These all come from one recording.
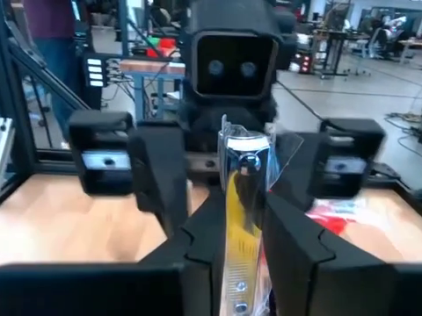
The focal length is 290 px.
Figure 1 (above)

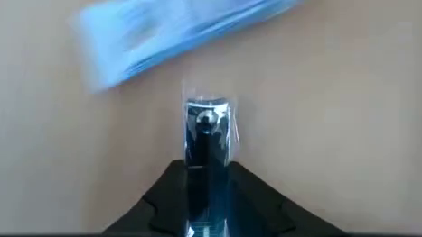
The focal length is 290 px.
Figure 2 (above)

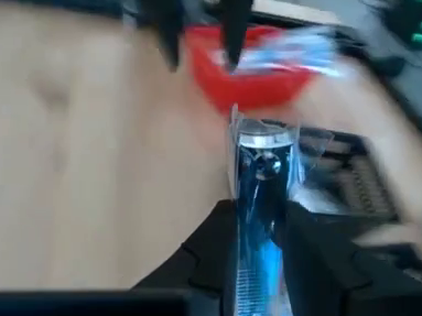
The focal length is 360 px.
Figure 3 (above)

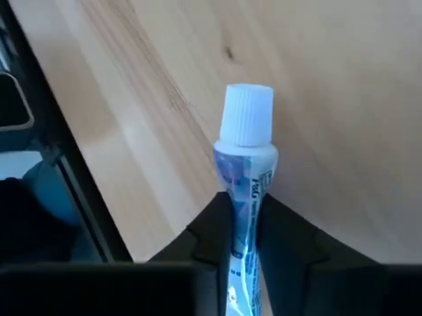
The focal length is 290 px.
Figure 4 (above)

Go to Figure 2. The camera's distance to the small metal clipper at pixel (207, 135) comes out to 91 mm.
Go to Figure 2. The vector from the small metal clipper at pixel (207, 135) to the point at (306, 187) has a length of 50 mm.
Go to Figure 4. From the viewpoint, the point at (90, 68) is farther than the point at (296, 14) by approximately 70 mm.
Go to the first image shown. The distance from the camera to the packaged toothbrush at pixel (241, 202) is 99 mm.
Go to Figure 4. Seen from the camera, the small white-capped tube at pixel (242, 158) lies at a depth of 87 mm.
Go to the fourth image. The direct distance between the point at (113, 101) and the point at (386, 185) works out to 133 mm.
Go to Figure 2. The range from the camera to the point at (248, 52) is 122 mm.
